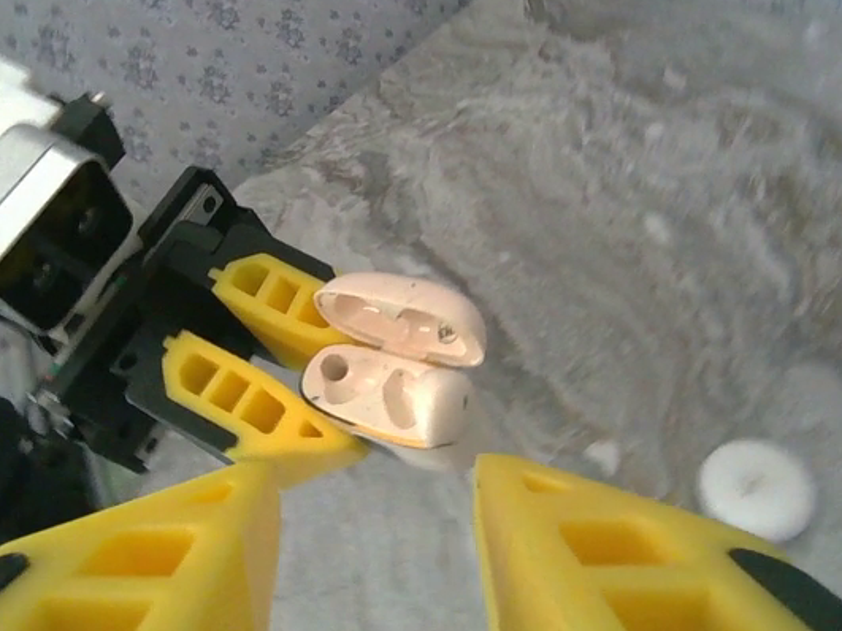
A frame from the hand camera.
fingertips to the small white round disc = 294 mm
